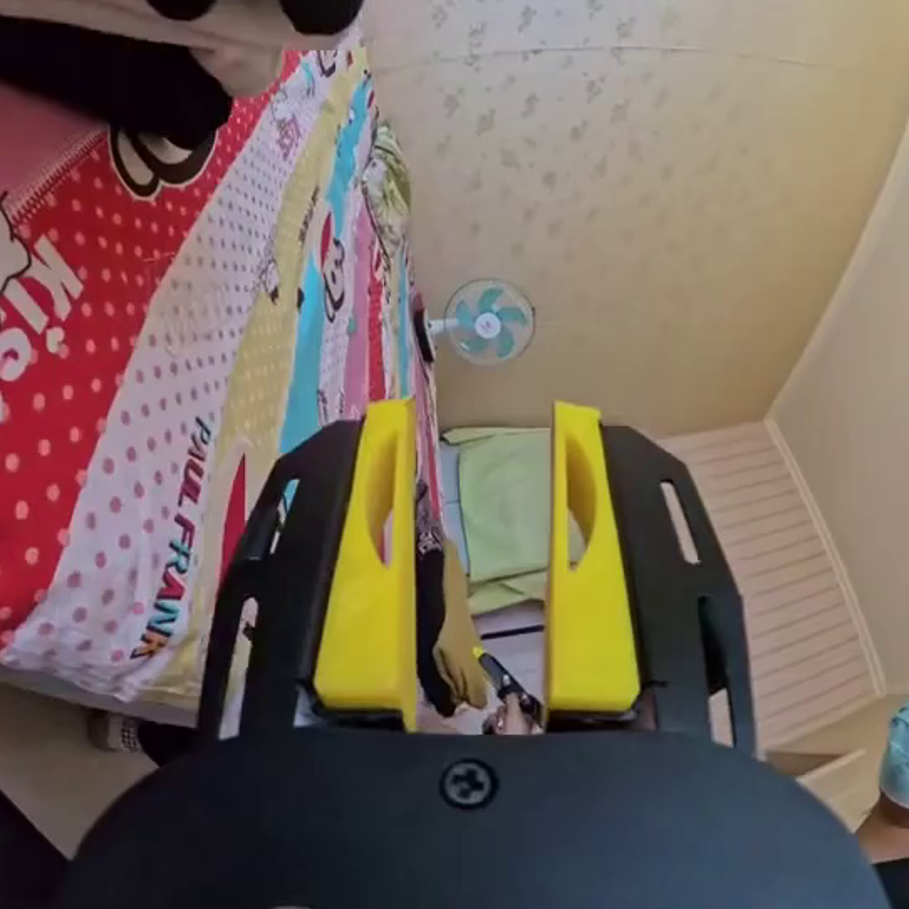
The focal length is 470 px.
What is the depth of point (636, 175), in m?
1.913
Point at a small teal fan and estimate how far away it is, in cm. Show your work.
Position in the image: (487, 319)
Edge pixels: (454, 293), (524, 351)
Span in the image = sqrt((524 - 454)^2 + (351 - 293)^2) = 91 px
True span ≈ 40.6 cm
Distance from the camera = focal length * true span / span in the image = 470 * 40.6 / 91 = 209.7 cm
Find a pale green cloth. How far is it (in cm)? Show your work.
Position in the image: (507, 507)
Edge pixels: (495, 426), (495, 611)
Span in the image = 611 - 426 = 185 px
True span ≈ 117.0 cm
Distance from the camera = focal length * true span / span in the image = 470 * 117.0 / 185 = 297.2 cm
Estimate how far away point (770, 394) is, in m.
3.421
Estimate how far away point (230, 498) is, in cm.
40.6
